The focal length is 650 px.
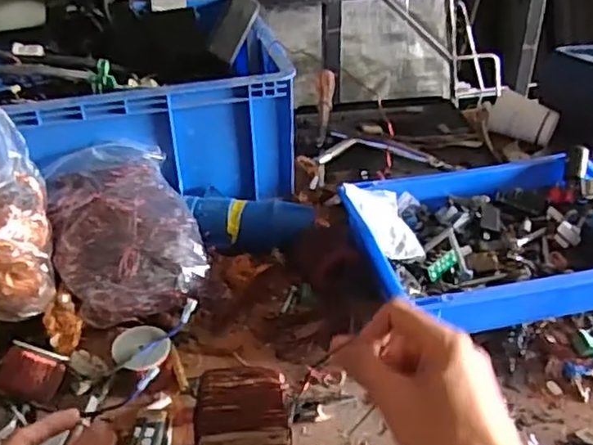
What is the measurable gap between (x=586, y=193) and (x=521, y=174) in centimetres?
7.4

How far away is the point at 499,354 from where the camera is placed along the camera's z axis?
65.1 cm

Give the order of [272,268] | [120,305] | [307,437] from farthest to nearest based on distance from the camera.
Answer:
[272,268] > [120,305] > [307,437]

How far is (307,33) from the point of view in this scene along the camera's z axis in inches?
52.13

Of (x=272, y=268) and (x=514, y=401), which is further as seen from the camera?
(x=272, y=268)

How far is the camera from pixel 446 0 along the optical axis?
4.537 ft

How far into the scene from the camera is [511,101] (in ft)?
3.183

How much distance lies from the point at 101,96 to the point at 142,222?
0.148 metres

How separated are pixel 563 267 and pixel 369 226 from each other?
0.692ft

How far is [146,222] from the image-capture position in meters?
0.678

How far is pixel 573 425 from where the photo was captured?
0.577 metres

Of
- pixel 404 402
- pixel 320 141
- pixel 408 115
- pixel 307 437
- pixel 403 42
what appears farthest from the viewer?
pixel 403 42

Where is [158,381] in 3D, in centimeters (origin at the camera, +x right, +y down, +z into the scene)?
(-13.0, 14.9, 61.4)

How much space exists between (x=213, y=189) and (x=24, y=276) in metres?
0.259

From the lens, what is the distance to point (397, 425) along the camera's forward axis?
37.6cm

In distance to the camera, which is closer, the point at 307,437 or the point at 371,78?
the point at 307,437

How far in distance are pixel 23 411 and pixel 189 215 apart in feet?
0.836

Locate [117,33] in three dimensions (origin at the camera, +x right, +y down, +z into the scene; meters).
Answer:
(-0.226, -0.238, 0.825)

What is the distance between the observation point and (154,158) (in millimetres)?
744

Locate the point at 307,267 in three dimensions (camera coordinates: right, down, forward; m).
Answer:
(0.012, 0.049, 0.711)

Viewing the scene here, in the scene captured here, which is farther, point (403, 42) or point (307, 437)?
point (403, 42)

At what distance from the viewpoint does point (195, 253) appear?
686 mm

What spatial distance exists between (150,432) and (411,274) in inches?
11.33
